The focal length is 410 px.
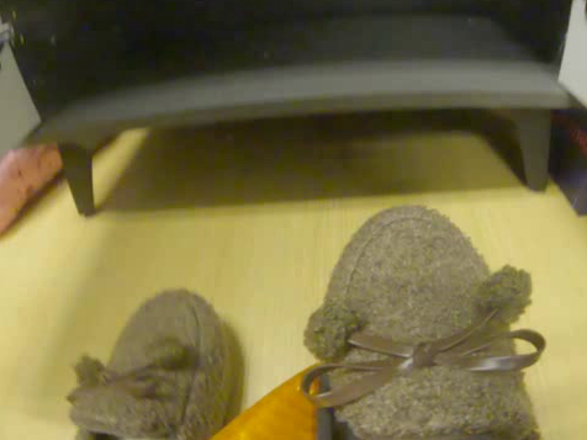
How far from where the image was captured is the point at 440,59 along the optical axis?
30.5 cm

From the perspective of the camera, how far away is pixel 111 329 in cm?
27.2

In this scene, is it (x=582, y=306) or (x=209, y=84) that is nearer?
(x=582, y=306)

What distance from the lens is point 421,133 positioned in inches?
16.44

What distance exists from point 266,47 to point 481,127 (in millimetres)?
266

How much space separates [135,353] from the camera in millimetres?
188

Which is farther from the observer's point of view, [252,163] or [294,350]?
[252,163]

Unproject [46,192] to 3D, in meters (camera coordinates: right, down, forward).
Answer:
(-0.306, -0.034, 0.418)

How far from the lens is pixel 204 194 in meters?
0.381

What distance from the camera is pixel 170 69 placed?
0.354 metres

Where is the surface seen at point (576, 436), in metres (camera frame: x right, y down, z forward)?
(0.167, 0.155, 0.161)

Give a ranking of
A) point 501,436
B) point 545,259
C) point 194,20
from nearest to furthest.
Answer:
point 501,436, point 545,259, point 194,20

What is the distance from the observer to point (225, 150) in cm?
43.4

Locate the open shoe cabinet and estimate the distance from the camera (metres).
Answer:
[283,88], 0.282 metres

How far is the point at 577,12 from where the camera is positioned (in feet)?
0.614

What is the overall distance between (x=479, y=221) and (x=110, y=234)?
0.336m

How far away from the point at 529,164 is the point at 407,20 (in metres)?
0.271

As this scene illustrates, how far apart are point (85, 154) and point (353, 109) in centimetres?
25.3
